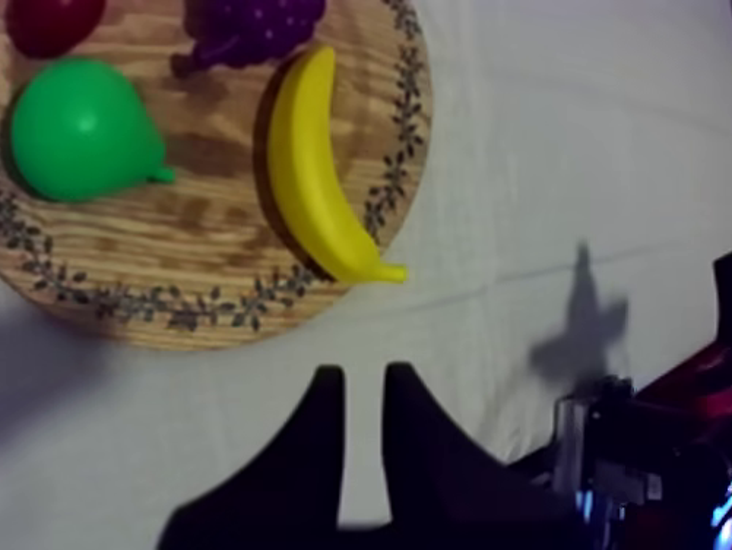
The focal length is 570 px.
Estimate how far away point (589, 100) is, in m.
0.541
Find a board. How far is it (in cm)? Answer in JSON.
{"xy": [158, 285], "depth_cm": 30.7}
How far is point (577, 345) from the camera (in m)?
0.509
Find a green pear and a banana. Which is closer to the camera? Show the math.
Green pear: pixel (78, 130), depth ≈ 23.8 cm
Banana: pixel (310, 176), depth ≈ 32.1 cm
Compare the depths: 23.8 < 32.1
Closer: green pear
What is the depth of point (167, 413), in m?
0.310
